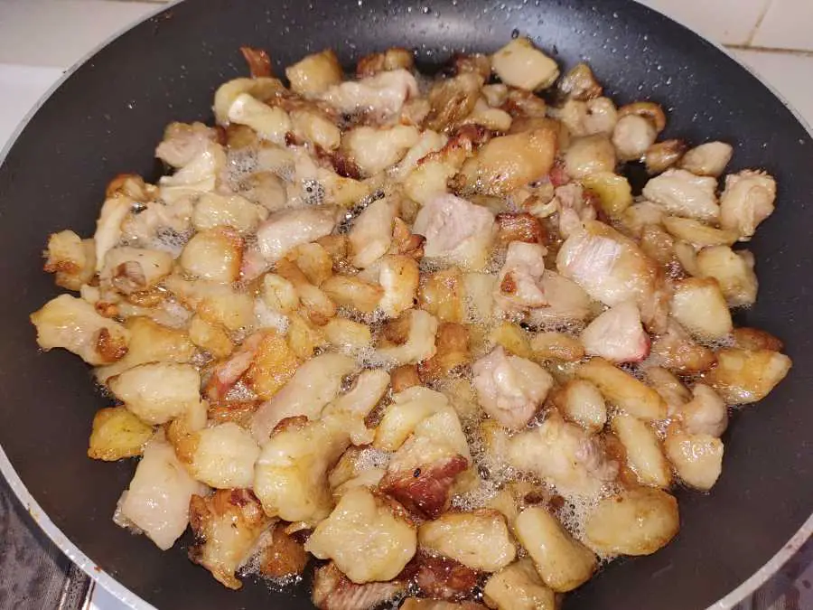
* **width of the fried pork fat cube @ column 158, row 495 in scene:** 2.4 centimeters
* **the fried pork fat cube @ column 158, row 495 camera range:** 32.0 centimeters
